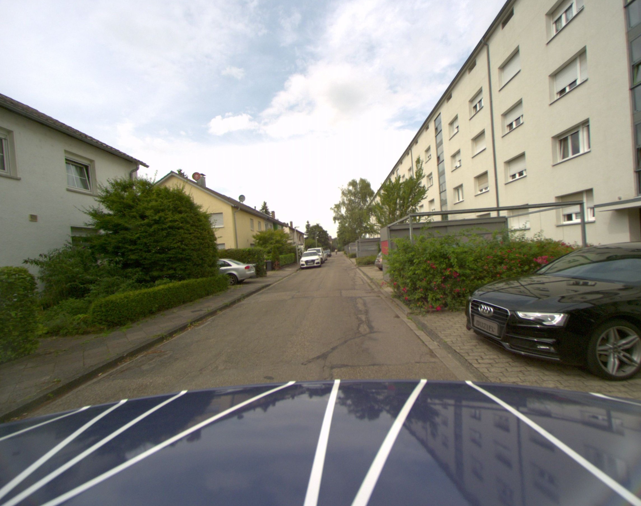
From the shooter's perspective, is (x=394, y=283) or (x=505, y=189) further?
(x=505, y=189)

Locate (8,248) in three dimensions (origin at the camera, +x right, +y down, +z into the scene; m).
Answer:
(-8.62, -0.12, 7.72)

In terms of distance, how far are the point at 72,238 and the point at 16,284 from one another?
6581 millimetres

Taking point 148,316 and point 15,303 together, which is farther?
point 148,316

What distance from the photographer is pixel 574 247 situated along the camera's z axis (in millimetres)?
10285

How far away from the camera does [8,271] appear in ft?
25.2

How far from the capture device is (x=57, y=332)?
585 centimetres

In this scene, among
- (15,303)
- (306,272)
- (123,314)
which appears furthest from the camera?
(306,272)

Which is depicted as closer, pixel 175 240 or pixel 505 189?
pixel 175 240

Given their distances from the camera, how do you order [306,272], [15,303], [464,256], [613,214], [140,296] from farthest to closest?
[306,272]
[613,214]
[140,296]
[464,256]
[15,303]

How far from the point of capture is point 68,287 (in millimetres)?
7622

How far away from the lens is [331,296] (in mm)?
8945

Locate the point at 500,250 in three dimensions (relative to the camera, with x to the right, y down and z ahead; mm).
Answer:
(4601, -62, 6191)

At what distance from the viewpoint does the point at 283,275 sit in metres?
18.7

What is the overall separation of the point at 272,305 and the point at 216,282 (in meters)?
3.54

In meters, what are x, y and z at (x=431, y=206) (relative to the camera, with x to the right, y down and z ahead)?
(12.18, -5.11, 27.10)

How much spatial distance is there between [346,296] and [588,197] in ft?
35.6

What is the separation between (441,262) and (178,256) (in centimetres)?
811

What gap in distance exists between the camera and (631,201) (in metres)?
8.02

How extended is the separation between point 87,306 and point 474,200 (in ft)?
69.5

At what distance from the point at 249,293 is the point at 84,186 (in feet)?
23.9

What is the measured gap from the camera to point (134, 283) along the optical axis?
8.65 metres

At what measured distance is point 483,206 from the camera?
16.9 meters
